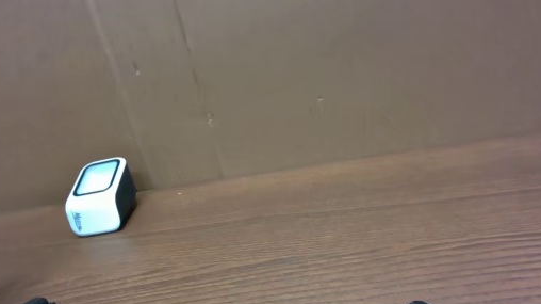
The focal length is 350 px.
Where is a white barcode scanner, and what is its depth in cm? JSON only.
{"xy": [101, 201], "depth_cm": 55.0}
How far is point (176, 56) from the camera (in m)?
0.572
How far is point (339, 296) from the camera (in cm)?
33.6
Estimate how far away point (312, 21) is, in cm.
51.5
